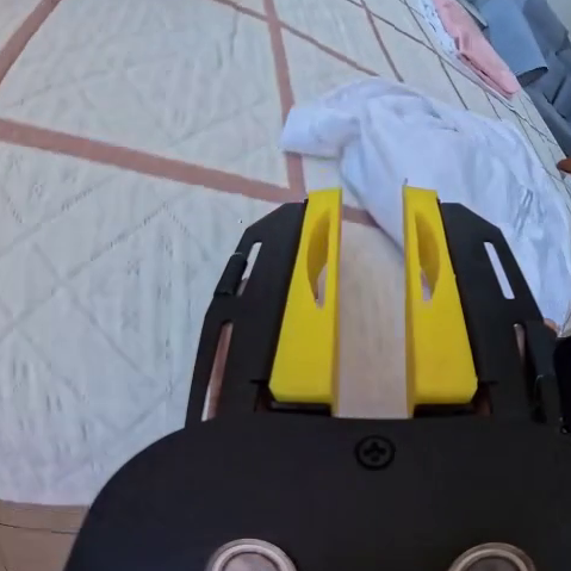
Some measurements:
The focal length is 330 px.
Who's closer to the camera, the point at (295, 167) or the point at (336, 11)? Reply in plain English.
Of the point at (295, 167) and the point at (336, 11), the shallower in depth is the point at (295, 167).
How far is it from the point at (187, 11) over to the point at (473, 78)? Reply in plain English.
Going straight from the point at (187, 11) to the point at (473, 78) covers 0.75 m.
which of the point at (135, 82) and the point at (187, 11) does the camera see from farther away
Reply in plain English.
Of the point at (135, 82) and the point at (187, 11), the one farther from the camera is the point at (187, 11).
How far would I have to move to get from the point at (295, 167) to the point at (98, 16) in a straight line? Reply in plain English.
The actual distance between the point at (295, 167) and the point at (98, 16) is close to 0.21 m.
I wonder if the point at (473, 78) is further away from the camera than the point at (312, 357).
yes
Please report the distance between the lens and the point at (98, 16). Reply in plain English.
The point at (98, 16) lies at roughly 0.19 m from the camera.
Using depth, how far is the point at (336, 11) from the point at (312, 357)? Reply in plain English.
The point at (336, 11) and the point at (312, 357) are 0.53 m apart.
